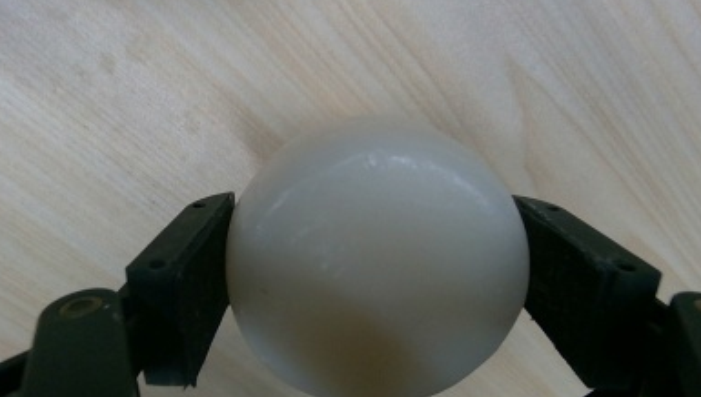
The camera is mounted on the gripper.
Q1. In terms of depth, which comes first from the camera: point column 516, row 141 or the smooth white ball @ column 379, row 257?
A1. For point column 516, row 141 versus the smooth white ball @ column 379, row 257, closer to the camera is the smooth white ball @ column 379, row 257.

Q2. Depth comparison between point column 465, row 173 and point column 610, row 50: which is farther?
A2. Depth comparison of point column 465, row 173 and point column 610, row 50: the farther is point column 610, row 50.

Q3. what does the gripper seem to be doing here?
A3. it seems to be gripping a smooth, round, pale object.

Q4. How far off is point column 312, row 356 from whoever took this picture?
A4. From where the picture was taken, point column 312, row 356 is about 83 mm away.

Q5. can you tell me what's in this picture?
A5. a smooth, rounded whitish object is held between two black gripper fingers above a pale wood-grain surface.

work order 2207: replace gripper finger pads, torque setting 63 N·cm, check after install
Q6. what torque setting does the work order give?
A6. 63 N·cm

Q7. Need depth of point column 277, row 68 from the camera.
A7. The z-distance from the camera to point column 277, row 68 is 121 mm.

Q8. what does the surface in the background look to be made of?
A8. it looks like light wood, or something with a wood-grain finish.

